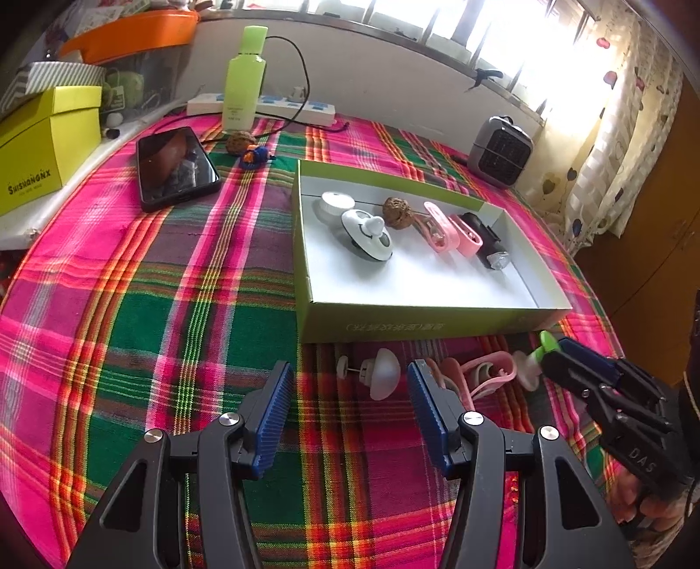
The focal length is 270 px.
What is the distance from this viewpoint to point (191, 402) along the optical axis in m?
0.105

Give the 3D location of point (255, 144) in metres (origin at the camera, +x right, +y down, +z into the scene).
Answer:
(-0.101, -0.163, 0.242)

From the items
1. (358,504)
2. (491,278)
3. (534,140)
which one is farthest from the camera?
(534,140)

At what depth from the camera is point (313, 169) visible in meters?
0.204

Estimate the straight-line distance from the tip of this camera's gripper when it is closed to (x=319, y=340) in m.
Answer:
0.021

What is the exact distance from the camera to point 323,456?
109 millimetres

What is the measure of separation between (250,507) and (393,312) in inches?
4.48

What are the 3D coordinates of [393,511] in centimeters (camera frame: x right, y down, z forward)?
(2.1, 10.2, 9.8)

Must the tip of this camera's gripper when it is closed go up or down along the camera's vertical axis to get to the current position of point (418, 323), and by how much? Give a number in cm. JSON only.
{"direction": "up", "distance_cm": 2.1}

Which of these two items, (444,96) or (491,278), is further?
(444,96)

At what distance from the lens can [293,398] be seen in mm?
122

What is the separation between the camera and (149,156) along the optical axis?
19.1 centimetres

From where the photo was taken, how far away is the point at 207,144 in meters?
0.248

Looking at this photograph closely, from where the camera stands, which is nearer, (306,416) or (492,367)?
(306,416)

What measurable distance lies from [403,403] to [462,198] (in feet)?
0.713

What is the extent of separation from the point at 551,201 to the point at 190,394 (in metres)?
0.928

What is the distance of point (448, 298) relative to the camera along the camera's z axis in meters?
0.194

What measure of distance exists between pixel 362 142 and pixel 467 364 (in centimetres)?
34.9

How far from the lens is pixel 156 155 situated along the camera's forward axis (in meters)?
0.195

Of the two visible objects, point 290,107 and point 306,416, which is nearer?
point 306,416

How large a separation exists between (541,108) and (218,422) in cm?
95.6

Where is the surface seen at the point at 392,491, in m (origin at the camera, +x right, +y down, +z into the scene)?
(0.021, 0.094, 0.104)

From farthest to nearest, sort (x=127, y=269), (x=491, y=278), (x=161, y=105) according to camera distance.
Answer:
(x=161, y=105)
(x=491, y=278)
(x=127, y=269)

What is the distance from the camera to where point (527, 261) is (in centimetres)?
24.2

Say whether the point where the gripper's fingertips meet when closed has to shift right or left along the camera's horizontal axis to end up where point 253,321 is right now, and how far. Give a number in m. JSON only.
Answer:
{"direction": "left", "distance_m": 0.052}

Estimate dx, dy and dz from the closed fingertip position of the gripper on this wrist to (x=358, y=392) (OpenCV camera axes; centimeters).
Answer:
(0.4, 1.4, 0.3)

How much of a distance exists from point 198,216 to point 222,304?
0.279ft
